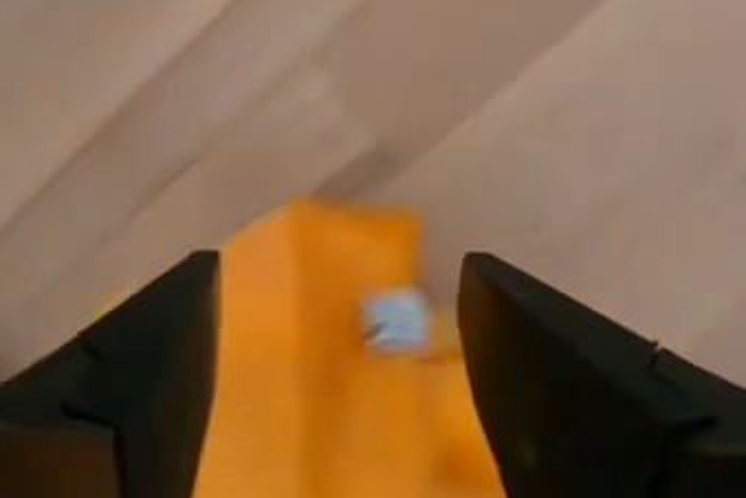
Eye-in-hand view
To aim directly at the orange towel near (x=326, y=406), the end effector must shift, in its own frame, down.
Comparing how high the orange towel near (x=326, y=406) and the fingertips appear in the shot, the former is lower.
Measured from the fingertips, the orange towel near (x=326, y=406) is 11 cm away.
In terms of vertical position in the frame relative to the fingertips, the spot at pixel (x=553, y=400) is further down.
